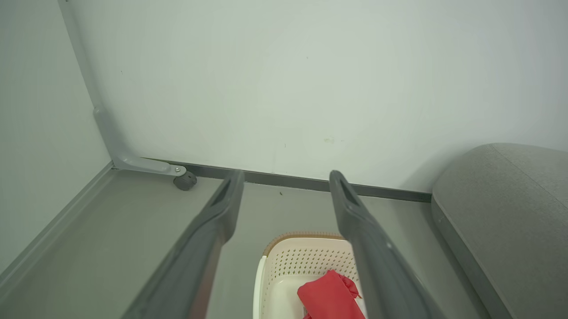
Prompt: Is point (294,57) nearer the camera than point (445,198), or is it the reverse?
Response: point (294,57)

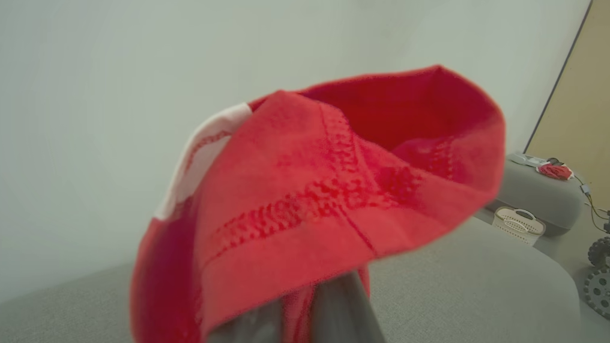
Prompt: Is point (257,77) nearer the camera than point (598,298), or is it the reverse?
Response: point (257,77)

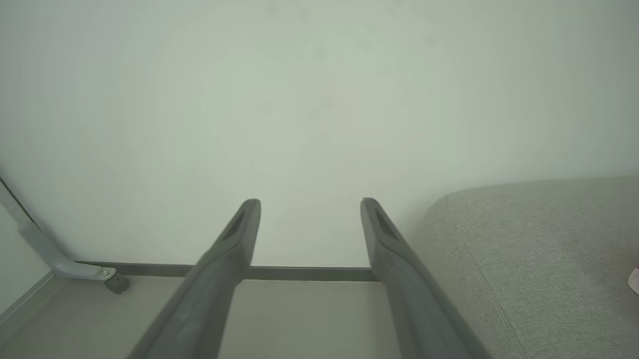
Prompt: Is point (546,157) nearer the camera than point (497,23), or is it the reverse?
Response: point (497,23)

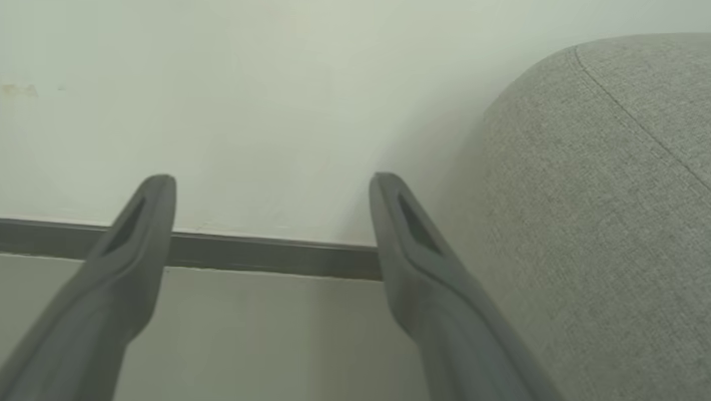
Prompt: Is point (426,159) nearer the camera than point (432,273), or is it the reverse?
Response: point (432,273)

